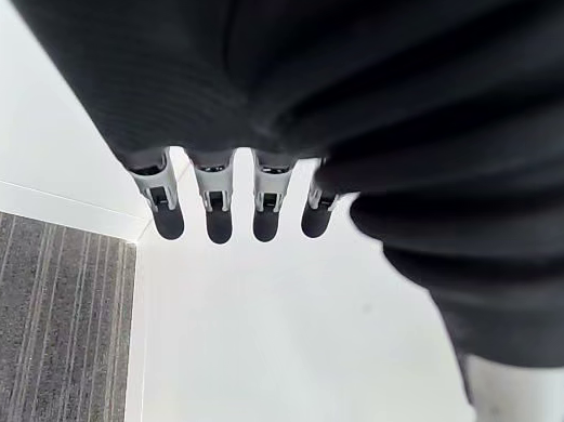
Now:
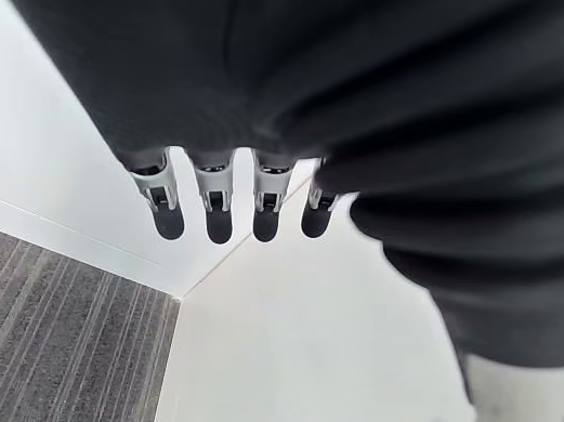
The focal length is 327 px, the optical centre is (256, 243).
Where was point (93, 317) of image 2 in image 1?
[43, 272]
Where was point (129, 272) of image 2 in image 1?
[73, 220]
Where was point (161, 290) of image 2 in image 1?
[113, 236]
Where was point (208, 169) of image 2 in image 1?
on the gripper
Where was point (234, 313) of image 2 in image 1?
[190, 251]
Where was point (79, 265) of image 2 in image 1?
[14, 219]
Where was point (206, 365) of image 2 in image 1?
[170, 304]
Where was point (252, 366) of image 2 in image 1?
[212, 299]
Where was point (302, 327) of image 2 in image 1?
[255, 256]
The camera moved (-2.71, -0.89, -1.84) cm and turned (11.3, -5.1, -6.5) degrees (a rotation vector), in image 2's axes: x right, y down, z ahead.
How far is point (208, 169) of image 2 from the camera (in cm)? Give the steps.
In image 1: it moves with the camera, so can't triangulate
Estimated depth ≈ 13.7 cm
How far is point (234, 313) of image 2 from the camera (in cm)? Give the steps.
In image 1: (190, 251)
Lens distortion: small
Corrected for the turn = (190, 251) rotated by (-11.3, 5.1, 6.5) degrees = (215, 310)
Disparity in x = 215 - 234 = -19 px
Pixels from centre = 215 - 256 = -41 px
Depth = (focal length × move right - pixels from centre × move ahead) / disparity = (327 × (-2.71) - (-41) × (-1.84)) / (-19) = (-886.17 - 75.44) / (-19) = -961.61 / (-19) = 50.6 cm
